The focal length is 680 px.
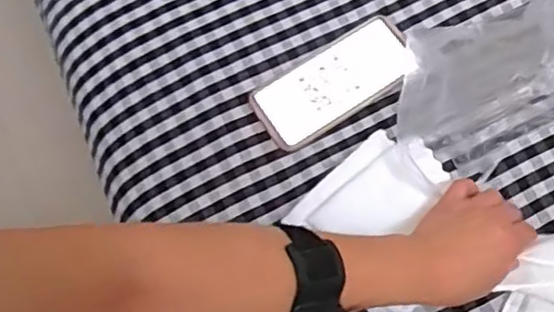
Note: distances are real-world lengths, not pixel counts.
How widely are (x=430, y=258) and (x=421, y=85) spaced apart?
226 mm

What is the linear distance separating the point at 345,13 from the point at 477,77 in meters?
0.170

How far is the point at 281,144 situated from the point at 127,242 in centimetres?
30.9

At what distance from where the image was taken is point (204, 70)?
742 mm

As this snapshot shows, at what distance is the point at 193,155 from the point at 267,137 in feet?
0.250

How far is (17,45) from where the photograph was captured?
6.717 ft

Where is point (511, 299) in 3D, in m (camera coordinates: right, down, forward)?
(0.203, 0.126, 0.567)

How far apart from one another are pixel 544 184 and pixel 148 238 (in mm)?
375

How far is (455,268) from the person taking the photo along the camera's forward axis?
493 mm

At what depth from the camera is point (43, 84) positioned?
6.843ft

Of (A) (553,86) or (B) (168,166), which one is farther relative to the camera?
(B) (168,166)

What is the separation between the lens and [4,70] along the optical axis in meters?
2.074

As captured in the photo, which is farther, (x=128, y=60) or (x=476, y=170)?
(x=128, y=60)

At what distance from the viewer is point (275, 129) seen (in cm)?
69.3

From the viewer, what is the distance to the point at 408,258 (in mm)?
486

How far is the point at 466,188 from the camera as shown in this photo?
56.0cm

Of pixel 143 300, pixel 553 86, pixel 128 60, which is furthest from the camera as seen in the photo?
pixel 128 60

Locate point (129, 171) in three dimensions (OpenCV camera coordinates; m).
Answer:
(-0.142, 0.016, 0.731)

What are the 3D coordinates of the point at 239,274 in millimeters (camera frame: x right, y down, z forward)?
(-20, 70, 420)

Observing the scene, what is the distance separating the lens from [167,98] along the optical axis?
742 mm

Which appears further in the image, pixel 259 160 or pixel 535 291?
pixel 259 160

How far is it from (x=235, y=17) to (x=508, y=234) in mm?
392

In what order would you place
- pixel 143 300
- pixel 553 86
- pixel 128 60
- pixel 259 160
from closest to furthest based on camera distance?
1. pixel 143 300
2. pixel 553 86
3. pixel 259 160
4. pixel 128 60
